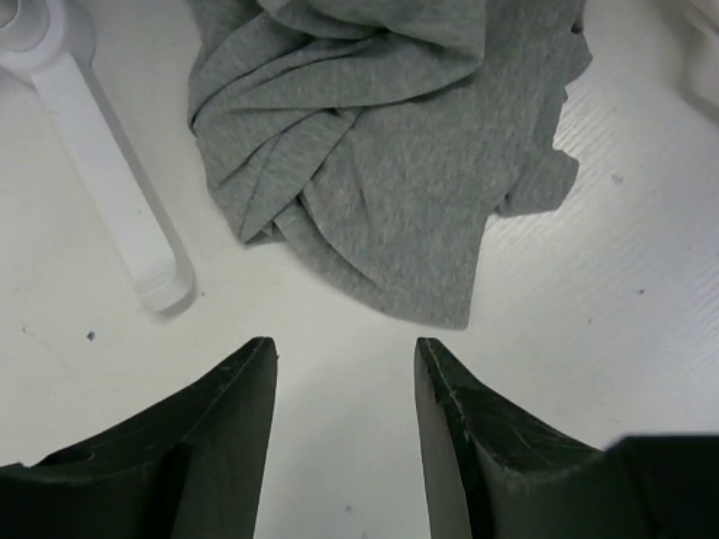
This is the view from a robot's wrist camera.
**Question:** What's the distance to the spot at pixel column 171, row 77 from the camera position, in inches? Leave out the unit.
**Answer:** 13.3

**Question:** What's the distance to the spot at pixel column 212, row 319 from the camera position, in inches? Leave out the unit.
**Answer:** 13.1

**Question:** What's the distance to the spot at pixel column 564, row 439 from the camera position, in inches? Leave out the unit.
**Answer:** 3.2

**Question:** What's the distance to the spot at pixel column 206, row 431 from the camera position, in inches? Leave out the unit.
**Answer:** 3.4

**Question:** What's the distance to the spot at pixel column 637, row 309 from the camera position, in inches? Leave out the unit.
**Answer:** 11.7

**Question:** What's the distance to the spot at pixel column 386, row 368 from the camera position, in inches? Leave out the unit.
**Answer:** 12.5

